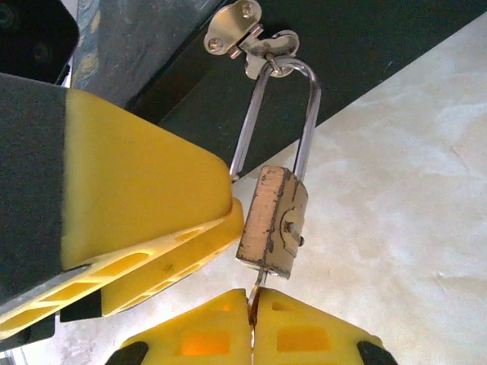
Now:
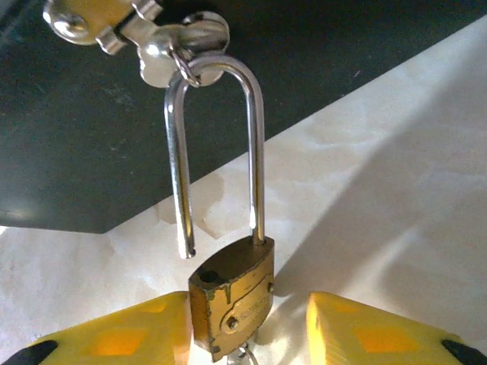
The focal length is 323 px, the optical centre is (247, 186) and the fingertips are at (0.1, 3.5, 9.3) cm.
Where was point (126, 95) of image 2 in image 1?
[234, 86]
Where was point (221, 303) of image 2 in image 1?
[289, 194]
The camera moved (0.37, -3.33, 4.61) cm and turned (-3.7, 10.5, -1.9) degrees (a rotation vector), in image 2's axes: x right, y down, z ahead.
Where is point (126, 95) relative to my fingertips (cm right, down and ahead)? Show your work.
Same point in image 1: (234, 86)
Lens distortion: small
Without the rotation = (234, 86) rotated by (3.7, -10.5, 1.9) degrees = (176, 58)
Disparity in x = 176 - 126 = 50 px
Pixels from centre = 176 - 247 = -71 px
Depth = (focal length * move right - pixels from centre * move ahead) / disparity = (323 * 0.37 - (-71) * 4.61) / 50 = (119.51 - (-327.31)) / 50 = 446.82 / 50 = 8.9 cm
Right of the camera = (x - centre x) * depth / focal length = (126 - 247) * 8.9 / 323 = -3.3 cm
Down from the camera = (y - centre y) * depth / focal length = (95 - 186) * 8.9 / 323 = -2.5 cm
Offset = (right, down, depth) - fingertips = (-3.3, -2.5, 8.9) - (0.1, 3.5, 9.3) = (-3.4, -6.0, -0.4) cm
Would closing now pinch that exact spot? no
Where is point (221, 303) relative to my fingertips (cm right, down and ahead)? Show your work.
Same point in image 1: (289, 194)
Lens distortion: small
Without the rotation = (289, 194) rotated by (3.7, -10.5, 1.9) degrees = (230, 173)
Disparity in y = 173 - 303 = -130 px
Pixels from centre = 173 - 186 = -13 px
Depth = (focal length * move down - pixels from centre * move ahead) / disparity = (323 * (-3.33) - (-13) * 4.61) / (-130) = (-1075.59 - (-59.93)) / (-130) = -1015.66 / (-130) = 7.8 cm
Right of the camera = (x - centre x) * depth / focal length = (221 - 247) * 7.8 / 323 = -0.6 cm
Down from the camera = (y - centre y) * depth / focal length = (303 - 186) * 7.8 / 323 = 2.8 cm
Offset = (right, down, depth) - fingertips = (-0.6, 2.8, 7.8) - (0.1, 3.5, 9.3) = (-0.7, -0.7, -1.5) cm
Would closing now pinch that exact spot? maybe
